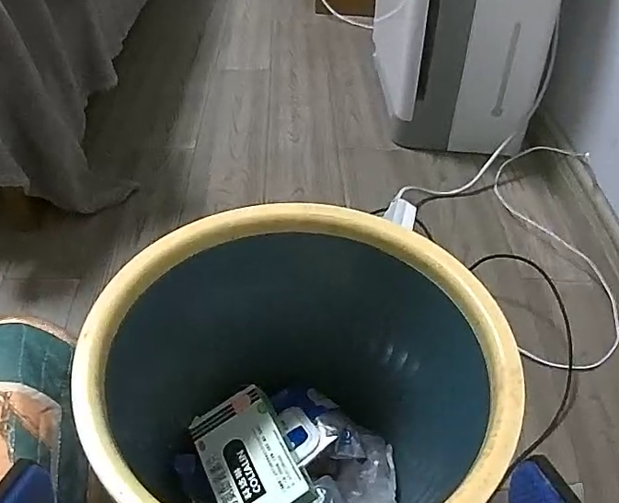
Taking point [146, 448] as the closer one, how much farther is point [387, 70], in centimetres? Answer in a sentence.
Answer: Taking point [146, 448] as the reference, point [387, 70] is farther away by 66.0 centimeters.
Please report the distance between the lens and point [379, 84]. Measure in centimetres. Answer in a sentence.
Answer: From where the picture was taken, point [379, 84] is about 114.7 centimeters away.
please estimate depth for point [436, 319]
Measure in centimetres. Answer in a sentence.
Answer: The distance between the camera and point [436, 319] comes out to 38.7 centimeters.
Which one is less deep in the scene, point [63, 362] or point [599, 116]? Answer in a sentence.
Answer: Measured from the camera, the closer of point [63, 362] and point [599, 116] is point [63, 362].
